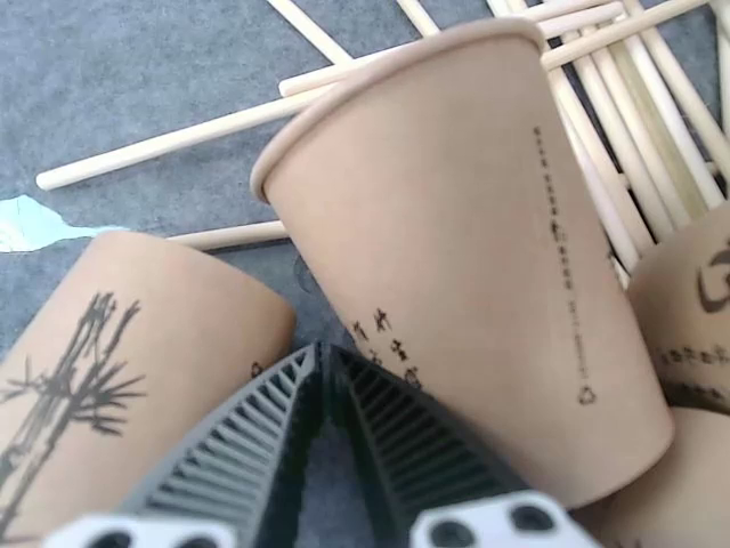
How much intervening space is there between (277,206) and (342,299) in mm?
27

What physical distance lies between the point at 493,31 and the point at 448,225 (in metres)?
0.038

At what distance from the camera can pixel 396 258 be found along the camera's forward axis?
0.331 ft

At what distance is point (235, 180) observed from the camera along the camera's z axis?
16.7 centimetres

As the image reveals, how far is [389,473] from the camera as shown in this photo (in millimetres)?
83

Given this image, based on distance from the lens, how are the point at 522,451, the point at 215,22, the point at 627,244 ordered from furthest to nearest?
the point at 215,22 > the point at 627,244 > the point at 522,451

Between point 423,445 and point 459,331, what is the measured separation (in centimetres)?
2.2

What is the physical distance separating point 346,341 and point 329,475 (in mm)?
37

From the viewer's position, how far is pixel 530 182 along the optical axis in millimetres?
99

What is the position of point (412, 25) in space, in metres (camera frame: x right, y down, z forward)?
(0.017, -0.088, 0.182)

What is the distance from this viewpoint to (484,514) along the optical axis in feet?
0.232

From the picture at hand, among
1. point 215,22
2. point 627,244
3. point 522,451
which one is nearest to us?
point 522,451

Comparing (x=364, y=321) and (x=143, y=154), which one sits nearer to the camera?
(x=364, y=321)

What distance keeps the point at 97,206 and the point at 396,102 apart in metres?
0.114

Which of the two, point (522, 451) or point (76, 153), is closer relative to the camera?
point (522, 451)

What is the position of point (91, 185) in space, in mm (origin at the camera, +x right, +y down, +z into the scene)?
(-87, -29, 167)

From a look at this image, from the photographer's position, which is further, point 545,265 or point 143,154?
point 143,154

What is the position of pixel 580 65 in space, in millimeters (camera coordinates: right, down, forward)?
(74, -71, 176)

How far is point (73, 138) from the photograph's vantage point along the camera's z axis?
171mm

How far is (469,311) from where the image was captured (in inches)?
3.83

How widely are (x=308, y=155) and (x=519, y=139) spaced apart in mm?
42

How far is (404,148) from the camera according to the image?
9.6 cm

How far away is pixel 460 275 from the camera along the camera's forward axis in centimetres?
9.7
